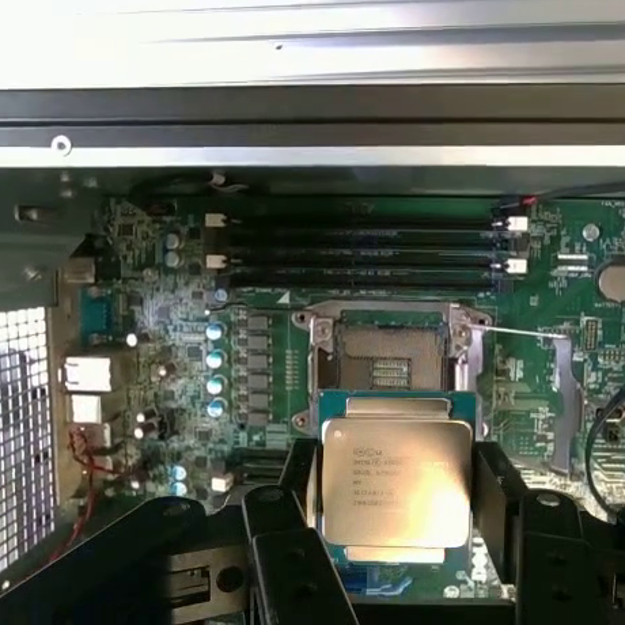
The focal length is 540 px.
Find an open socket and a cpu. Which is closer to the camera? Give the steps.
Open socket: at (390, 360), depth ≈ 27.7 cm
Cpu: at (397, 483), depth ≈ 14.1 cm
Compare the depths: 14.1 < 27.7
Closer to the camera: cpu
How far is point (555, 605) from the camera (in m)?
0.073
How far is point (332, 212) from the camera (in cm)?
27.9
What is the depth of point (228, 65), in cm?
30.2
